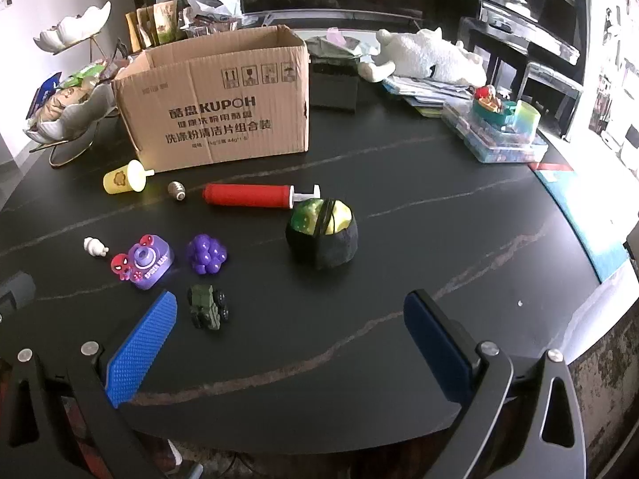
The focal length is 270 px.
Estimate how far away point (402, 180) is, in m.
0.325
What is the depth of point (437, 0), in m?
1.132
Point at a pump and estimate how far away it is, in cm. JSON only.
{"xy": [250, 195], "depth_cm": 29.1}
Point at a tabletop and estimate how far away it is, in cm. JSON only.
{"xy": [387, 275], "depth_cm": 23.9}
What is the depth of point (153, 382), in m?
0.174
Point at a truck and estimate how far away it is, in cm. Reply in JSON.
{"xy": [208, 306], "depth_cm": 19.3}
